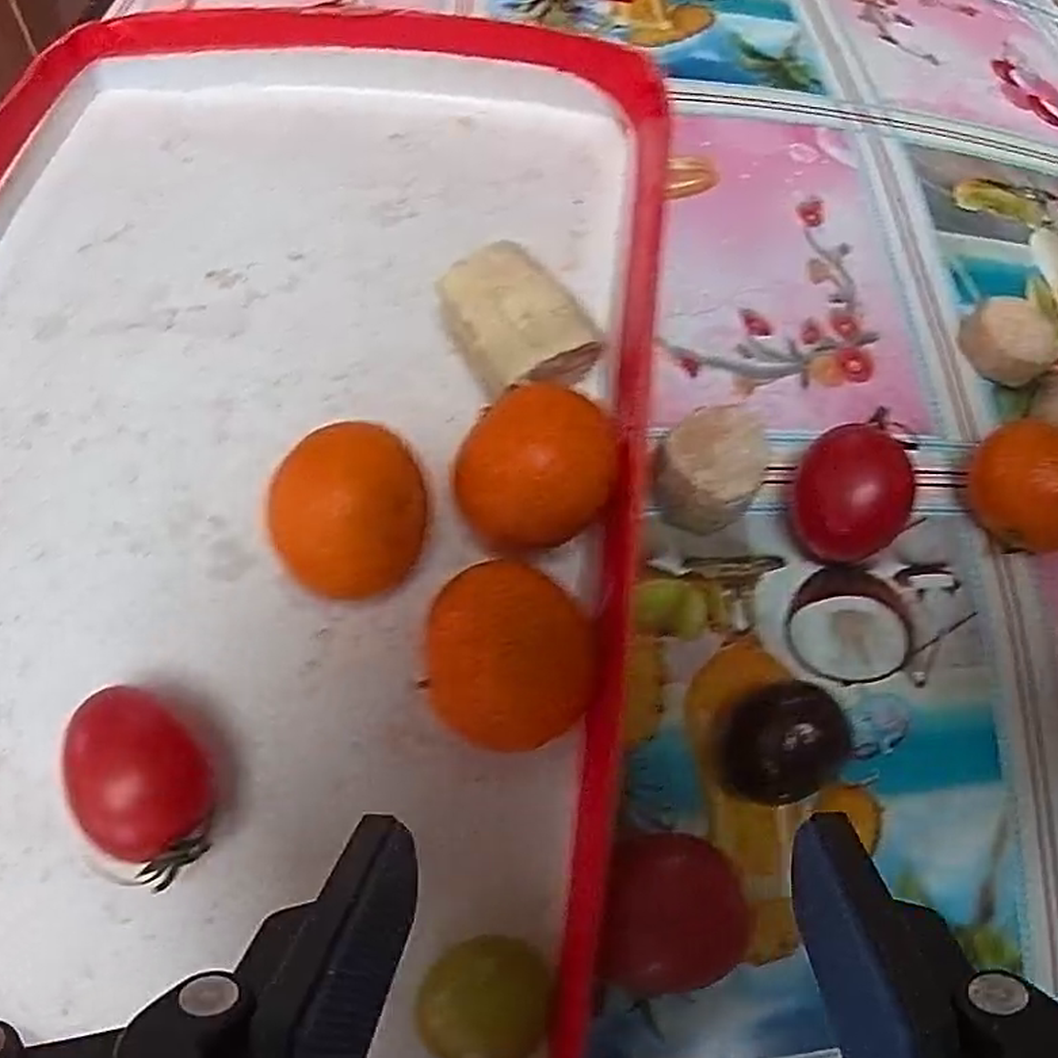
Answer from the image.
(1) Splitting the image down the middle and listing items per half, on which half's list, right or left, does the red fruit @ (858,474) not appear? Format: JSON
Solution: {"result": "left"}
(2) Which way would a fan aimed from the red fruit @ (858,474) at the red tomato @ (136,768) push the air, right or left as seen by the camera? Format: JSON
Solution: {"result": "left"}
(3) Which side of the dark fruit @ (782,744) is the midpoint between the dark fruit @ (782,744) and the red tomato @ (136,768), left or right? Format: JSON
Solution: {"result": "left"}
